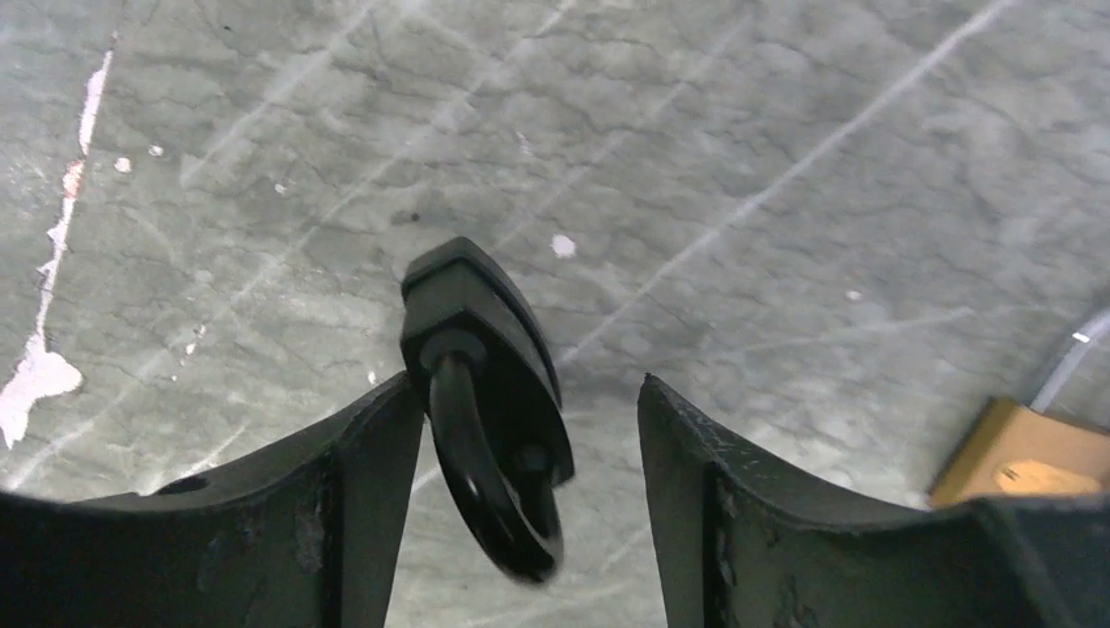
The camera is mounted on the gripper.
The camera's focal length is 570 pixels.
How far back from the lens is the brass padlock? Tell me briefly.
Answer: 0.202 metres, roughly.
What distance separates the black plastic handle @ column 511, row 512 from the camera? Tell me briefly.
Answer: Close to 0.092 metres.
